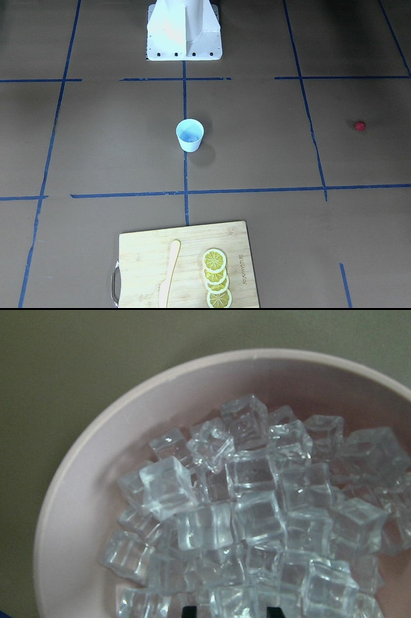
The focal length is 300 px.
Calculate the distance from the ice cubes at pixel <256, 515> to the pink bowl at pixel <78, 471>. 3.6 inches
what depth is point <215, 544> at 6.2 inches
Need depth of point <90, 428> from the camera. 4.6 inches
What's the camera's distance to point <287, 405>? 6.6 inches
